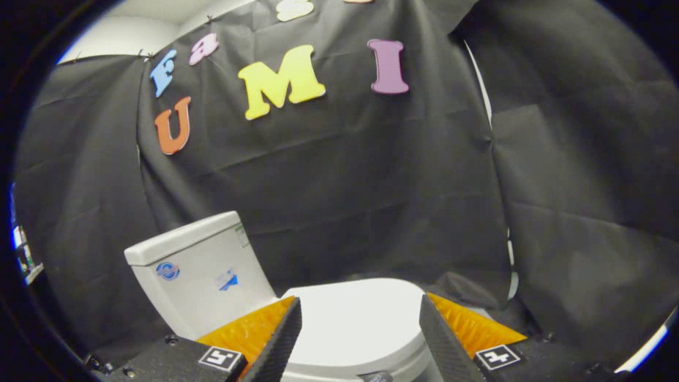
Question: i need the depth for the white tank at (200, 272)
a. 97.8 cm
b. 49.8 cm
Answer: b. 49.8 cm

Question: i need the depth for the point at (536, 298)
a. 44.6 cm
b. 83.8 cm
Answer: a. 44.6 cm

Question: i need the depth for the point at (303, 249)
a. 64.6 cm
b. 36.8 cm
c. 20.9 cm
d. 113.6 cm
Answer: d. 113.6 cm

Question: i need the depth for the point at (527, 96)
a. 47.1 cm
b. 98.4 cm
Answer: a. 47.1 cm

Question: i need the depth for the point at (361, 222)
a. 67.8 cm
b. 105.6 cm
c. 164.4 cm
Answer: b. 105.6 cm

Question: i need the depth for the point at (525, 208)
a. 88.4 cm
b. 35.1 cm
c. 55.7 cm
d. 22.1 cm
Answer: c. 55.7 cm

